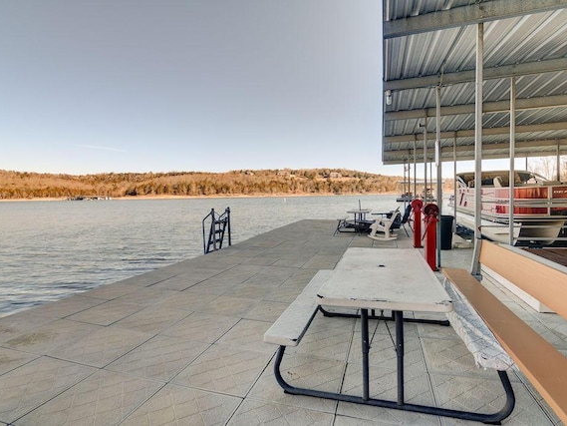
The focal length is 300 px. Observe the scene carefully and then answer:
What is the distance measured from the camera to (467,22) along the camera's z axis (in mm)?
3857

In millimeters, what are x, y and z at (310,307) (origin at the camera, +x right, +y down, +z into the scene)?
(225, 777, 2465)

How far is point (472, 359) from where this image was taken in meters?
2.44

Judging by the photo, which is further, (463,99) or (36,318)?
(463,99)

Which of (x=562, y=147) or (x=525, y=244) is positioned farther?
(x=562, y=147)

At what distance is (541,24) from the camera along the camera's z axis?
4266 millimetres

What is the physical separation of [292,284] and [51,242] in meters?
19.6

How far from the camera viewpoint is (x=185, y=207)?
69.7 meters

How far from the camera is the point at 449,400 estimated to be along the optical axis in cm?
195

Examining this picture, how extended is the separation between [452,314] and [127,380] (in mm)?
2552

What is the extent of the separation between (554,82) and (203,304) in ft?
27.8

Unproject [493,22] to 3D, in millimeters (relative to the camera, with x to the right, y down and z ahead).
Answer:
(3157, -2853, 4374)

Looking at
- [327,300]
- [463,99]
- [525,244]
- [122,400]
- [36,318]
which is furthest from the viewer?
[463,99]

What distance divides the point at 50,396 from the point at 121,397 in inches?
20.8

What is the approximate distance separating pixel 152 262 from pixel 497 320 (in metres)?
11.9

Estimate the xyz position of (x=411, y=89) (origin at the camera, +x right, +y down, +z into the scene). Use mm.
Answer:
(2867, -2768, 6625)

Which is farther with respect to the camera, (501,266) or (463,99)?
(463,99)

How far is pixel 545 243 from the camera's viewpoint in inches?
239

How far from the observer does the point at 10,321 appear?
3.70 m

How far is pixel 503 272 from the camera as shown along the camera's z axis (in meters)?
2.90

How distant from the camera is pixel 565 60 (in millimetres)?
5084

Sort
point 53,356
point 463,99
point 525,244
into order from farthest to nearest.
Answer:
1. point 463,99
2. point 525,244
3. point 53,356

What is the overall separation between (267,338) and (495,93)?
8.36 meters
